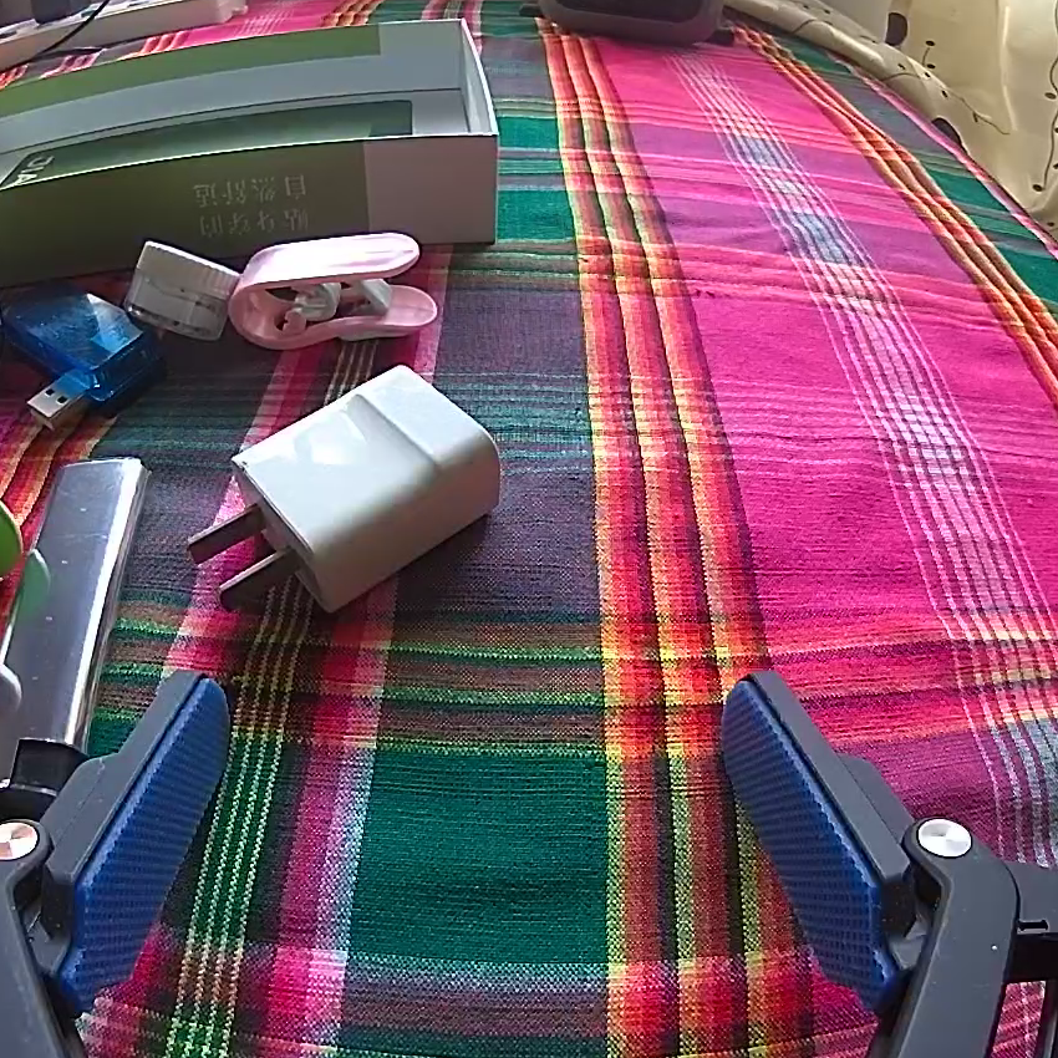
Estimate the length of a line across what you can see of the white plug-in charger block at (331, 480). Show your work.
Physical size ≈ 3.3 cm
Edges: (294, 424), (393, 574)
Size in pixels = sqrt((393 - 294)^2 + (574 - 424)^2) = 180 px
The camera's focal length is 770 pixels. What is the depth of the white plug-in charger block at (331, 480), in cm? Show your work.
Distance = focal length * physical size / size in pixels = 770 * 3.3 / 180 = 14.1 cm
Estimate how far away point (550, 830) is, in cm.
10.8
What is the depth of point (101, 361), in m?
0.169
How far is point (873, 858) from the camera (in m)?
0.064
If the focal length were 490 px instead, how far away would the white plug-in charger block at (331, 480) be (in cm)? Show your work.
Distance = focal length * physical size / size in pixels = 490 * 3.3 / 180 = 9.0 cm
